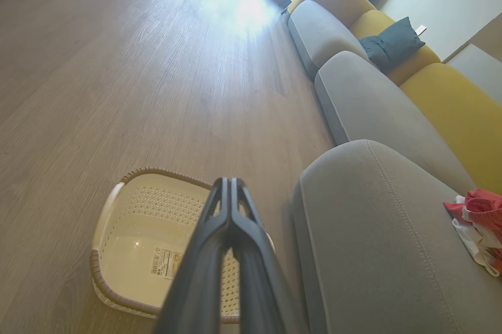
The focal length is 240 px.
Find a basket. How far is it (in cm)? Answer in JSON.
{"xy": [154, 203], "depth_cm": 50.1}
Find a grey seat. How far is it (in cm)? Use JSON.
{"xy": [399, 288], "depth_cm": 40.8}
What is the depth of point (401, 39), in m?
1.724
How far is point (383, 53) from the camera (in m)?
1.754
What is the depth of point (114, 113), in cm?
67.1
